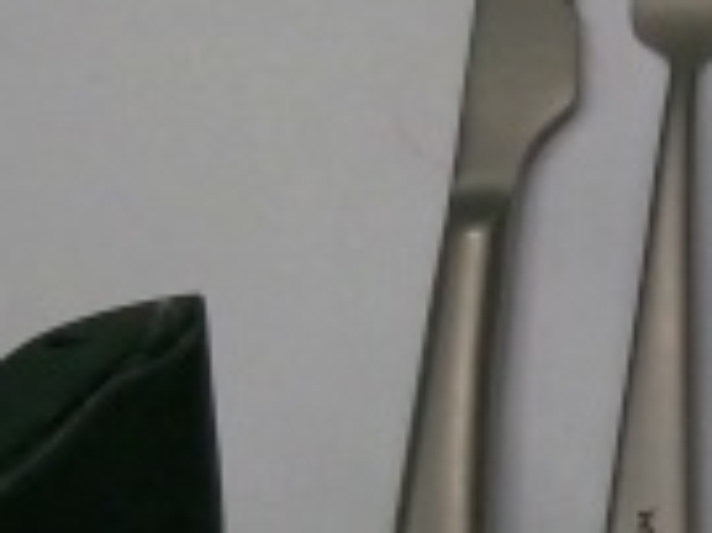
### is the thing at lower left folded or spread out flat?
It looks folded, with layered edges showing along its top.

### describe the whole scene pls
A metal knife runs up the middle-right of a plain pale surface, with a second metal utensil beside it, cut off at the right edge. A dark green, folded, cloth-like item sits in the lower left corner. The image is a bit blurry and the rest of the surface is empty.

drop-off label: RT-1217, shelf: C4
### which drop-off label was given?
The drop-off label is RT-1217.

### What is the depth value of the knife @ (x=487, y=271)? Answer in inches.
7.2 inches

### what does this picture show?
Two metal utensils, one of them a knife, and a dark green folded item on a pale surface.

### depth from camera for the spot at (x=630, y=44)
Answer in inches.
8.2 inches

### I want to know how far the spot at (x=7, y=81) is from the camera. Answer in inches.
9.9 inches

